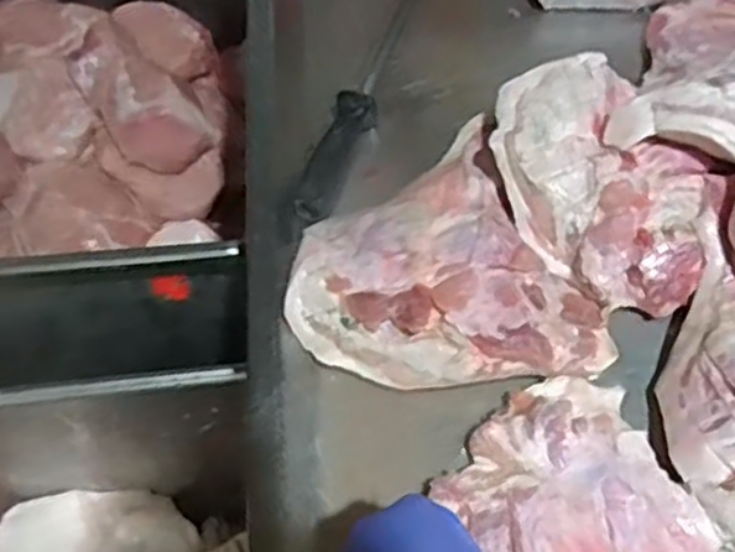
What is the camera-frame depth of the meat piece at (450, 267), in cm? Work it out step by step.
Opposite edges: (458, 132), (604, 370)
True size parallel to the image plane ≈ 20.6 cm
Size in the image = √((604 − 458)² + (370 − 132)²) = 279 px
Focal length ≈ 880 px
Distance = focal length × true size ÷ size in the image = 880 × 20.6 ÷ 279 = 65.0 cm
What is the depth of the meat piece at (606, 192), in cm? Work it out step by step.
Opposite edges: (501, 86), (698, 284)
True size parallel to the image plane ≈ 20.9 cm
Size in the image = √((698 − 501)² + (284 − 86)²) = 279 px
Distance = focal length × true size ÷ size in the image = 880 × 20.9 ÷ 279 = 65.9 cm
